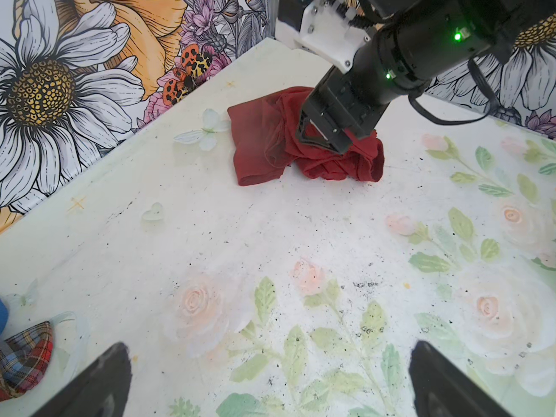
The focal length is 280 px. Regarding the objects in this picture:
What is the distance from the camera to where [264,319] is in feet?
1.190

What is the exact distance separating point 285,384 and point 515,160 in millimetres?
491

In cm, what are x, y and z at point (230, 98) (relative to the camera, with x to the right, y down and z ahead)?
(-10.4, -22.1, 60.4)

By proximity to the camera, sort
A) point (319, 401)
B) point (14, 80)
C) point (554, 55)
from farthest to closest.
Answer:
point (554, 55), point (14, 80), point (319, 401)

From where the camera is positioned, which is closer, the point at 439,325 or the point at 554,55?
the point at 439,325

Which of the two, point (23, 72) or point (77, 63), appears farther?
point (77, 63)

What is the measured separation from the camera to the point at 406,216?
43.5 centimetres

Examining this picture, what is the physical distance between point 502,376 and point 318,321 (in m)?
0.203

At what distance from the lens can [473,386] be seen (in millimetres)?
76

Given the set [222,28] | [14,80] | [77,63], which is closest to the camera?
[14,80]

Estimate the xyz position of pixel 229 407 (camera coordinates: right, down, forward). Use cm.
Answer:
(-5.3, 20.0, 31.6)

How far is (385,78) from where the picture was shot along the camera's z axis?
0.801 ft

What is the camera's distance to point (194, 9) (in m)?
0.558

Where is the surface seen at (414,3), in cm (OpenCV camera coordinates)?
(9.2, -12.9, 19.0)

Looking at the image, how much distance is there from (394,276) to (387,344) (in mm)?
81

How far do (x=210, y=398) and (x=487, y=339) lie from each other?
323 mm

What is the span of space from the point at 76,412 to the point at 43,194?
0.562m

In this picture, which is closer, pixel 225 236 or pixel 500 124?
pixel 225 236

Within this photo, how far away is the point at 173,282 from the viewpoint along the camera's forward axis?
0.392 m

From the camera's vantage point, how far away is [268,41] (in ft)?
2.364

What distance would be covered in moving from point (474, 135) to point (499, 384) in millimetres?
377

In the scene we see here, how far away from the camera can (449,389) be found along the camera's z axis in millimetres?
80

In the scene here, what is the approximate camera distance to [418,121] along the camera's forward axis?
21.43 inches
